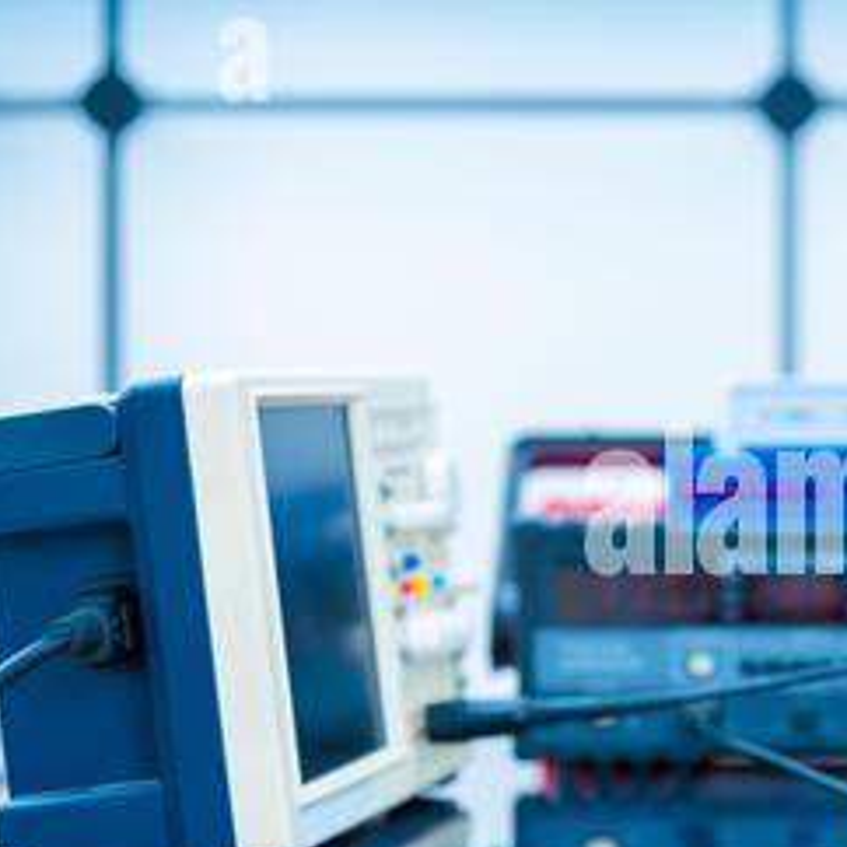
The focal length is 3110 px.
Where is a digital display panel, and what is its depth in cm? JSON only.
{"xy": [323, 586], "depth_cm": 86.1}
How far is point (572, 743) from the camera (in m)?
1.071
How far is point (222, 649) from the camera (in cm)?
76.5
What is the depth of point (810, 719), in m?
1.071
